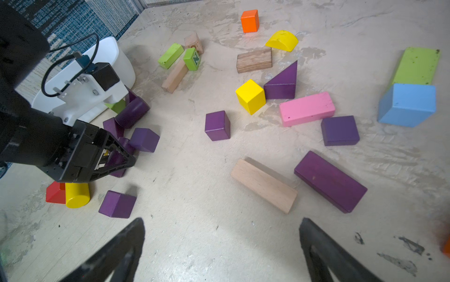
(1) Which side of centre would the long purple bar at [329, 182] appear on in a copy of this photo wrongly mirrored left-to-right once, left or right? Format: JSON
Solution: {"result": "left"}
(2) A pointer held at the purple cube at [217, 126] should indicate the long purple bar at [329, 182]. Which way in the image does it aim horizontally, left or right? Format: JSON
Solution: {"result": "right"}
(3) If the photo is trimmed a little at a time from the bottom, which of the plain wooden bar at [264, 186] or the purple triangle at [283, 82] gets cut off first? Format: JSON
Solution: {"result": "the plain wooden bar"}
(4) If you push the pink bar at [306, 108] sideways from its right side, as seen from the camera, does it move away from the gripper or toward the gripper? Format: JSON
Solution: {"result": "toward the gripper"}
(5) Turning the image 90 degrees clockwise, in which half would the pink bar at [306, 108] land, bottom or top? Format: JSON
Solution: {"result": "bottom"}
